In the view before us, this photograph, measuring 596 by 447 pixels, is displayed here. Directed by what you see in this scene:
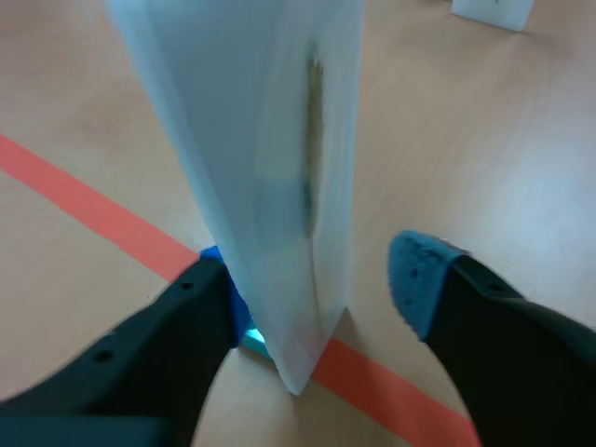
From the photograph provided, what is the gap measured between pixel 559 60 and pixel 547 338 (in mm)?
245

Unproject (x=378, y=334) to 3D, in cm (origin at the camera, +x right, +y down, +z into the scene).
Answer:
(3.2, 4.3, 15.2)

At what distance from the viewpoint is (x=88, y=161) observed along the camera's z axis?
0.720 ft

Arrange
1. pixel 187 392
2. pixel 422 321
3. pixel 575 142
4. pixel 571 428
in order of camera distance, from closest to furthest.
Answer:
1. pixel 571 428
2. pixel 187 392
3. pixel 422 321
4. pixel 575 142

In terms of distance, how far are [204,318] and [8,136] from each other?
0.231 meters

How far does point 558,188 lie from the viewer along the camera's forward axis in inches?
7.35

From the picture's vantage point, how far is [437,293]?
115mm

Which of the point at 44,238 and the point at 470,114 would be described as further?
the point at 470,114

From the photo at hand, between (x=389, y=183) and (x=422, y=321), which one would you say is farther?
(x=389, y=183)

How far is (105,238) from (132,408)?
5.40 inches

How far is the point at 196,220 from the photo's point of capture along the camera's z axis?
0.190 m

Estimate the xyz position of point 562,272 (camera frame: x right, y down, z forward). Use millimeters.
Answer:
(116, 19, 162)

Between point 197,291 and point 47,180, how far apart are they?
0.175 m

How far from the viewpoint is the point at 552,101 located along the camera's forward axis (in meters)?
0.219

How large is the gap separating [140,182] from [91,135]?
60 mm

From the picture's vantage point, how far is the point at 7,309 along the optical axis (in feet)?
0.556

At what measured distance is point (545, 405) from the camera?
0.254 feet

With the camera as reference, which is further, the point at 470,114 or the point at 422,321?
the point at 470,114

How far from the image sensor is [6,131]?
0.240m

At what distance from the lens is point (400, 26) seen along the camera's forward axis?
27.9cm

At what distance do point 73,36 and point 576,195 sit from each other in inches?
14.85

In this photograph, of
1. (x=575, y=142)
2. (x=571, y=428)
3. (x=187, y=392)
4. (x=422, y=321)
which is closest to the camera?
(x=571, y=428)

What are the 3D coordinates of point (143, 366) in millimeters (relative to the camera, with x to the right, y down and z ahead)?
(-33, 28, 76)
